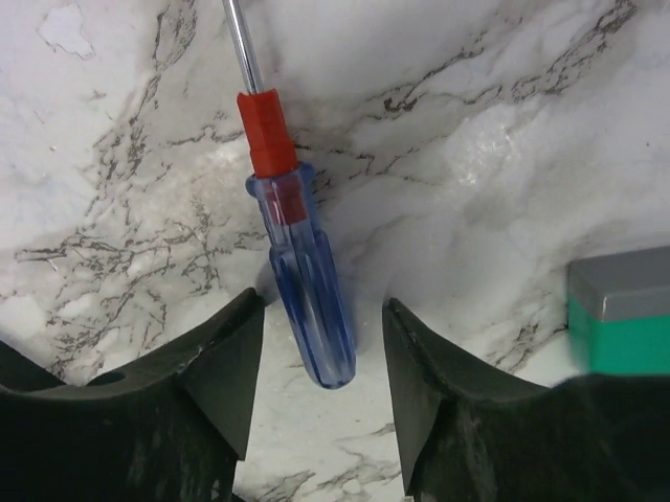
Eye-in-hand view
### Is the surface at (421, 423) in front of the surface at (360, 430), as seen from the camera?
Yes.

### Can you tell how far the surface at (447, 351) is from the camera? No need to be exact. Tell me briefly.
The surface at (447, 351) sits about 95 millimetres away.

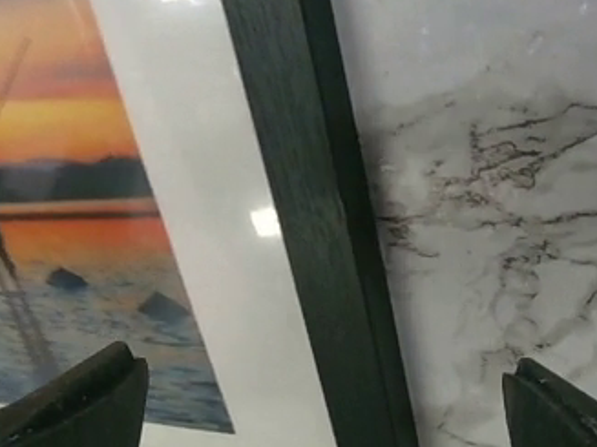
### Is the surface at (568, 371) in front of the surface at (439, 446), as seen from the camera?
Yes.

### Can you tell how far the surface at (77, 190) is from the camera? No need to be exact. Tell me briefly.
The surface at (77, 190) sits about 236 millimetres away.

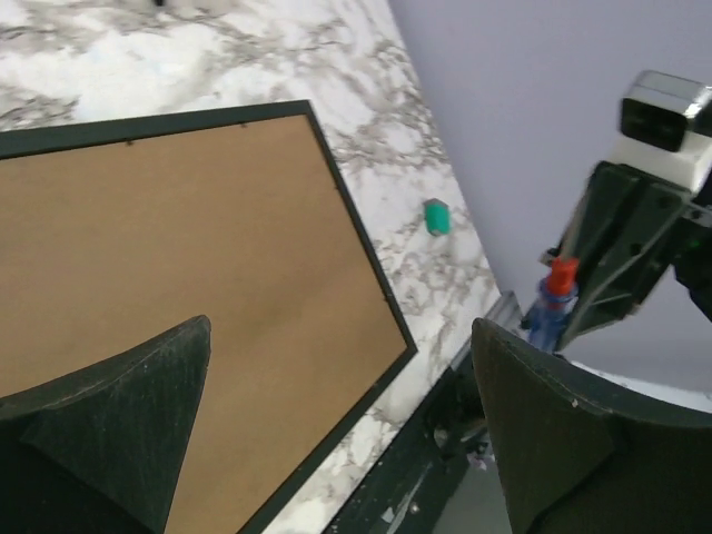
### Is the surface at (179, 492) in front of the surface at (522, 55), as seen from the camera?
Yes.

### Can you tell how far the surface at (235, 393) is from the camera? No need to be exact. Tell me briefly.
The surface at (235, 393) sits about 357 millimetres away.

